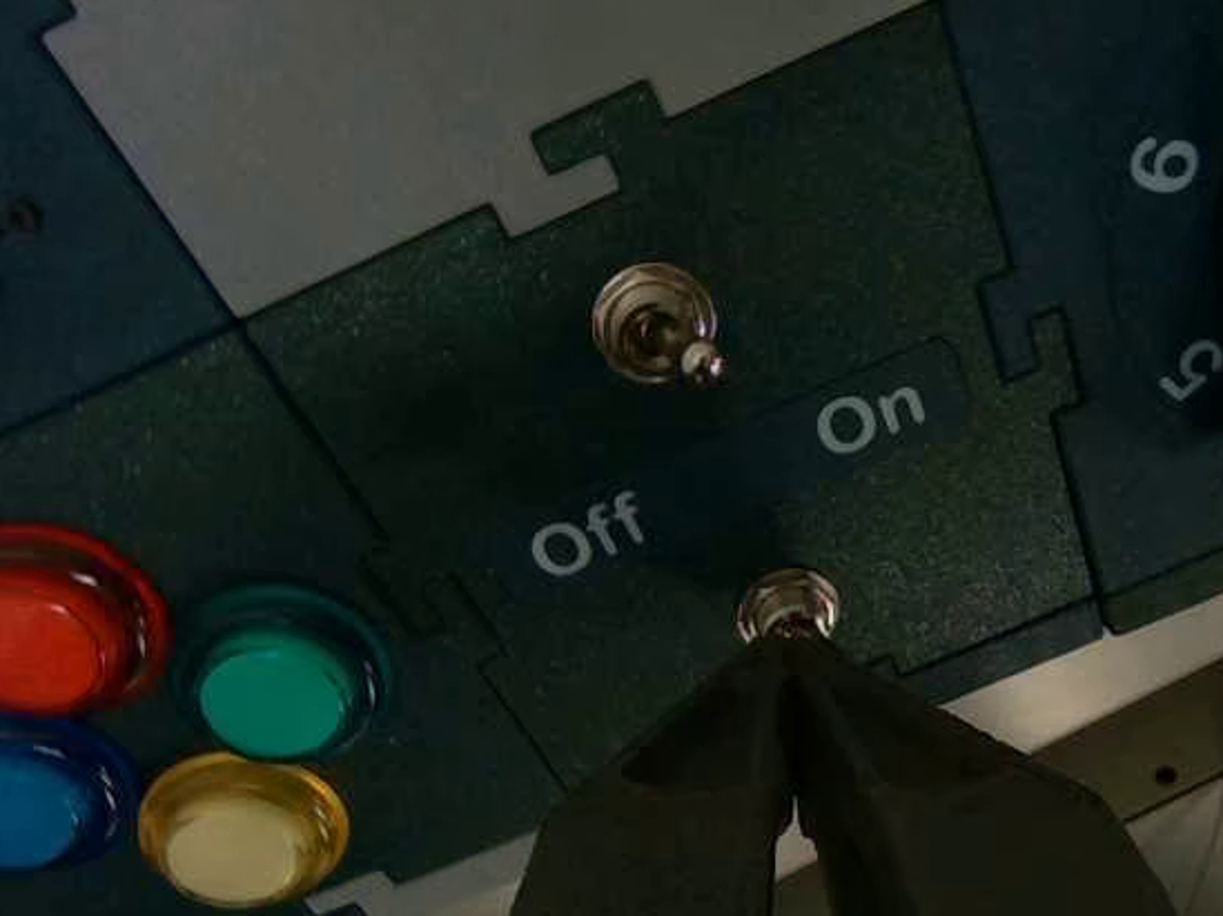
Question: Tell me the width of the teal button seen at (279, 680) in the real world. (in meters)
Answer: Looks like 0.022 meters.

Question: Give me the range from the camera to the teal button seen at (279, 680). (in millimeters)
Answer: The camera is 144 millimeters from the teal button seen at (279, 680).

